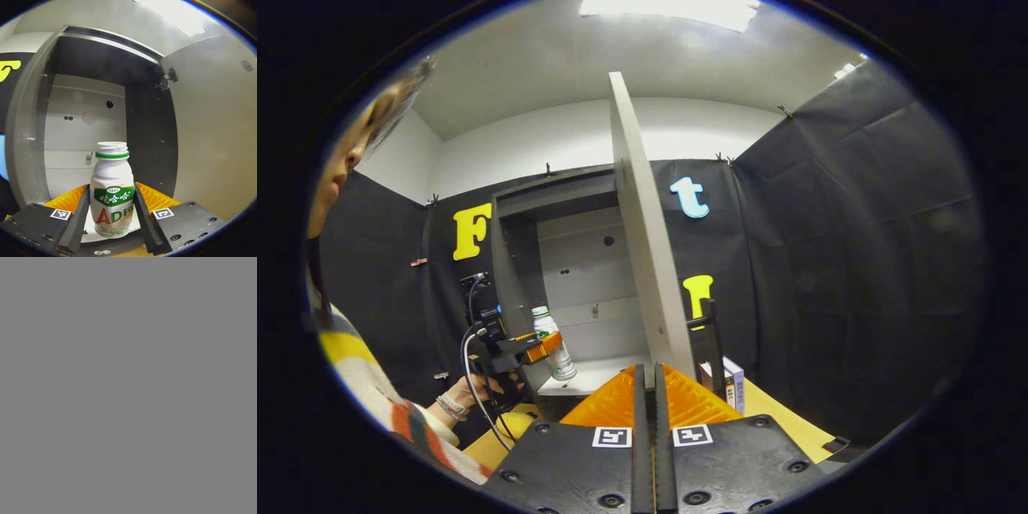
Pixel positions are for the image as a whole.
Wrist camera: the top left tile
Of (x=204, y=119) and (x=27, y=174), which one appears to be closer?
(x=27, y=174)

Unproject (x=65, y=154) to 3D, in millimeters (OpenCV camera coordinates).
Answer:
(-230, 110, 363)

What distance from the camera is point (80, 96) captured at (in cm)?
42.6

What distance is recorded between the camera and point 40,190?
0.167 meters

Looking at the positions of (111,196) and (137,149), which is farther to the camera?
(137,149)

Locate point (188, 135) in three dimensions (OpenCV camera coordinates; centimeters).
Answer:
(15.7, 2.0, 27.0)

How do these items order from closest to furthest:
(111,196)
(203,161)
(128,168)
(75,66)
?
1. (111,196)
2. (128,168)
3. (203,161)
4. (75,66)

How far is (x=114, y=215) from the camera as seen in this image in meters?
0.093

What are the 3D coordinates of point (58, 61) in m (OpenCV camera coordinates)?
(-0.234, -0.275, 0.282)

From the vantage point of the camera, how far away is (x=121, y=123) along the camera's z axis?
0.526 metres

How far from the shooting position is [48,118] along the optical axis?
13.75 inches

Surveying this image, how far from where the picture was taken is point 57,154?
347 mm

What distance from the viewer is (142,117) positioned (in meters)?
0.440

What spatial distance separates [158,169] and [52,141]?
0.389 metres

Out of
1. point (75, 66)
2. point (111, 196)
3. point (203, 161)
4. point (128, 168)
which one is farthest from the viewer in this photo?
point (75, 66)

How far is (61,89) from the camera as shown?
1.246ft

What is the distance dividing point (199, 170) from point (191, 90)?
231 millimetres

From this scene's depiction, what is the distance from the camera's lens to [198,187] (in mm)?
215

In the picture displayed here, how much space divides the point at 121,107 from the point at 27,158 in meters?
0.463

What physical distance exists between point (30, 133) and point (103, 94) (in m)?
0.383

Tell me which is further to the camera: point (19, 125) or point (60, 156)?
point (60, 156)

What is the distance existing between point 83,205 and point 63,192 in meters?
0.377

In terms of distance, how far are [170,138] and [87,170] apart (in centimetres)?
33.5
